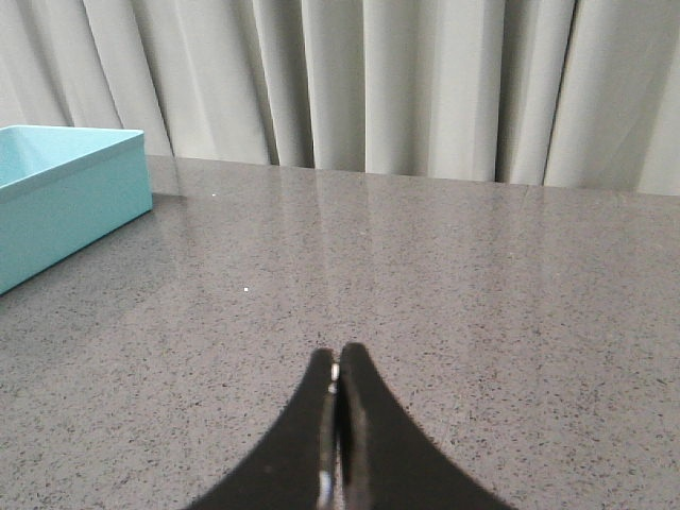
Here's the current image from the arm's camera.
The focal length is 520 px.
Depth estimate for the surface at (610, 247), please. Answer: Somewhere near 523 mm.
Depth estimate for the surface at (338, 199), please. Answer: Somewhere near 681 mm.
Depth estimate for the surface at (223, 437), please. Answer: Somewhere near 334 mm.
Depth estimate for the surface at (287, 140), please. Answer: Somewhere near 821 mm.
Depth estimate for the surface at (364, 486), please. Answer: Somewhere near 68 mm.
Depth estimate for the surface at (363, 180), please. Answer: Somewhere near 739 mm.
